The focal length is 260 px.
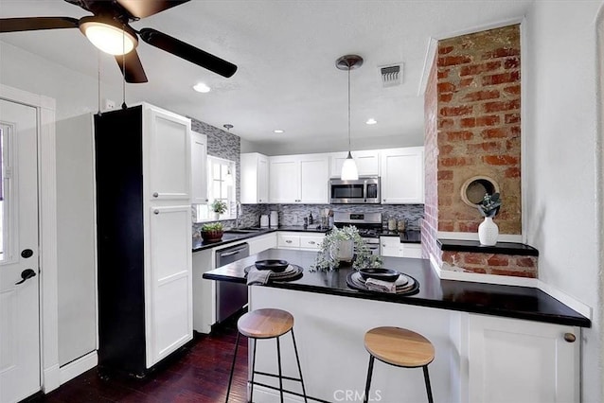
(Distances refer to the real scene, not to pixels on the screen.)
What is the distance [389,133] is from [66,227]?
4176 millimetres

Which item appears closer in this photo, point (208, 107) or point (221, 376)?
point (221, 376)

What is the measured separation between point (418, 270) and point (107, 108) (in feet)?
9.49

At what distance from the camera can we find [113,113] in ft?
7.13

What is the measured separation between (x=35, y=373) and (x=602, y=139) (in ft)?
11.4

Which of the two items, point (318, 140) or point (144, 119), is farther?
point (318, 140)

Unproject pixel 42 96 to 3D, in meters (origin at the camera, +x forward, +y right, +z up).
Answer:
(1.96, -1.92, 0.77)

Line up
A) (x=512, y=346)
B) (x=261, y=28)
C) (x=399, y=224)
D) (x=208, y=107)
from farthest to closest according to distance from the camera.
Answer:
(x=399, y=224)
(x=208, y=107)
(x=261, y=28)
(x=512, y=346)

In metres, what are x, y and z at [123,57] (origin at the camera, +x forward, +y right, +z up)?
(1.39, -0.94, 0.76)

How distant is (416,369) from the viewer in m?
1.51

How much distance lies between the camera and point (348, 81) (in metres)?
2.35

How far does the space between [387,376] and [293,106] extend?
2.62 meters

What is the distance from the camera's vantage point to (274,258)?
2046 mm

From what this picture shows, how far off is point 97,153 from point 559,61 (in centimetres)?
312

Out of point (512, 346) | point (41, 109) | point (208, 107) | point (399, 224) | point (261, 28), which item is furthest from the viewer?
point (399, 224)

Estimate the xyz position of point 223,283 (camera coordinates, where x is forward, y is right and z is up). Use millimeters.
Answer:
(2928, -865, -907)

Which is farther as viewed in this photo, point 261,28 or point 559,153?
point 261,28

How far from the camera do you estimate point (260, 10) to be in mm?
1467

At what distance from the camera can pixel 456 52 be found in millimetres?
1705

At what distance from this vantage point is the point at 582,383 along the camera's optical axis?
3.55 feet

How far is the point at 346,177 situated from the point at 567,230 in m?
1.41

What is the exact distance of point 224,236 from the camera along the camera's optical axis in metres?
3.57

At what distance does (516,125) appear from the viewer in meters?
1.60
